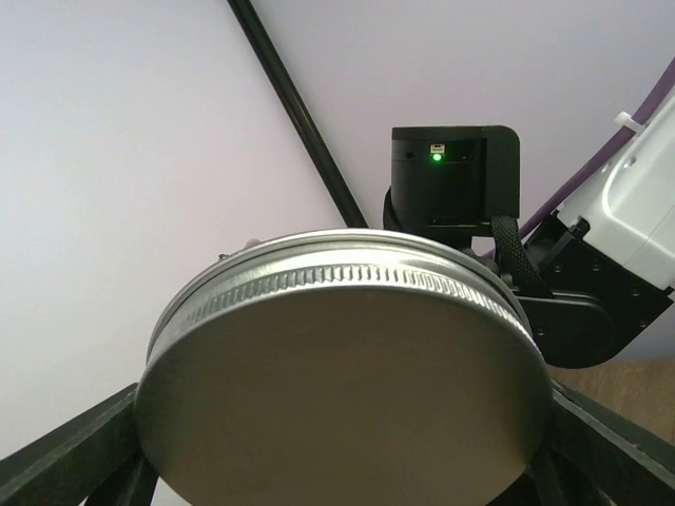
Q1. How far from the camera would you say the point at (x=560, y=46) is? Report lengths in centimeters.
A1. 52.9 centimeters

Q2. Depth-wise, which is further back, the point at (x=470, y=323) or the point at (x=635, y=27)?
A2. the point at (x=635, y=27)

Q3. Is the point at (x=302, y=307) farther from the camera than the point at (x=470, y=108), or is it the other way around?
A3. the point at (x=470, y=108)

